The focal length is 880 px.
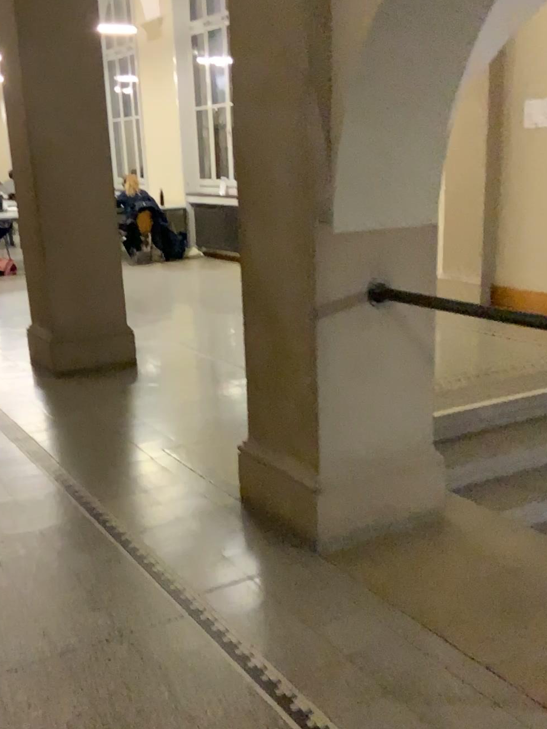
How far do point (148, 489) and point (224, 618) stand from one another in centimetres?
122

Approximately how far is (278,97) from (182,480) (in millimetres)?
1761

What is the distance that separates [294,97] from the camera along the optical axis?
2942mm

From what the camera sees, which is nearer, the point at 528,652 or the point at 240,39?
the point at 528,652

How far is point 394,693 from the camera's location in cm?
233

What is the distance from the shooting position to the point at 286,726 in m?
2.20

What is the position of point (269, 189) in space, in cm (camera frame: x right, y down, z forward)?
(-1, -62, 317)

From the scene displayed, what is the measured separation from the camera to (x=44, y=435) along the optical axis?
464 centimetres

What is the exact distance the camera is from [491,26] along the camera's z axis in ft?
9.59

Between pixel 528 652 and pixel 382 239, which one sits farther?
pixel 382 239

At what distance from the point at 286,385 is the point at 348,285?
17.2 inches

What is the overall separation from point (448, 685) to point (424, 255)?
5.15 feet

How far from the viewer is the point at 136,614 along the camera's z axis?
282 centimetres

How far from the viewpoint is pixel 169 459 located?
14.0 feet

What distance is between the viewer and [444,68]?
115 inches

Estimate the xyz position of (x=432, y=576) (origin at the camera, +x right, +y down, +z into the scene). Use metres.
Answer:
(0.55, 0.73, 3.00)

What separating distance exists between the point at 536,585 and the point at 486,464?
1813 mm

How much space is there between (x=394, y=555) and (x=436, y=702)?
0.91m

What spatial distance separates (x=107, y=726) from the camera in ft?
7.37

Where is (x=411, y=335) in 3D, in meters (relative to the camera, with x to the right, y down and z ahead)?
(0.51, -0.11, 3.30)
